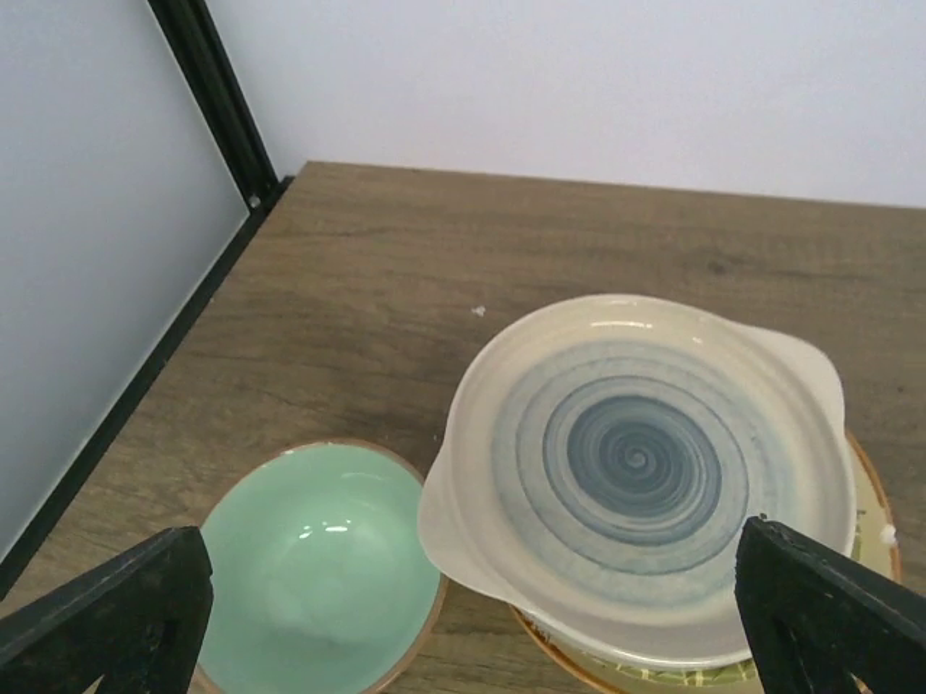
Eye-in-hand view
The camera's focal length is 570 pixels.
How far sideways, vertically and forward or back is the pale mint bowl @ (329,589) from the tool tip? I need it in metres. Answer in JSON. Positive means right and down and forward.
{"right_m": -0.070, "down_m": 0.154, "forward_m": 0.133}
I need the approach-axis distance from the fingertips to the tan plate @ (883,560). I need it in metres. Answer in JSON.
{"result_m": 0.121}
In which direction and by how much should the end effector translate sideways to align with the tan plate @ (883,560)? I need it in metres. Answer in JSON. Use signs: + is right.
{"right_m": 0.189}
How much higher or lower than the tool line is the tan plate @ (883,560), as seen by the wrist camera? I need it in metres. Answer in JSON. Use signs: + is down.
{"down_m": 0.123}
